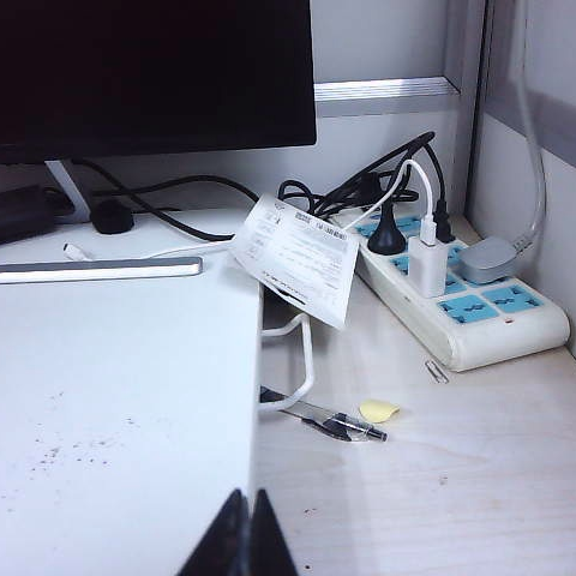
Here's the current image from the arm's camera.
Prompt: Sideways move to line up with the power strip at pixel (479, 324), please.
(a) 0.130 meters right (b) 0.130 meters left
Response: a

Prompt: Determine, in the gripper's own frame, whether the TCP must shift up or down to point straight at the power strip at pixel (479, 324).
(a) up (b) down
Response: b

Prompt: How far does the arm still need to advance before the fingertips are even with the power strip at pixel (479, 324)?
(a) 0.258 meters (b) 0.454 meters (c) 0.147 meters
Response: a

